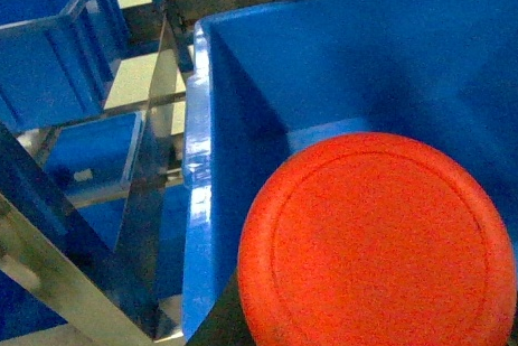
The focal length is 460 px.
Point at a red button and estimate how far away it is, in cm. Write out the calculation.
Position in the image: (377, 256)
Endpoints: (238, 253), (512, 253)
Span in pixels = 512 - 238 = 274 px
Real span: about 4.1 cm
Depth = focal length * real span / span in pixels = 460 * 4.1 / 274 = 6.9 cm
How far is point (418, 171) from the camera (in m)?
0.069
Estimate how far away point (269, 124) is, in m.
0.541
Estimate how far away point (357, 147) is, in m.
0.070
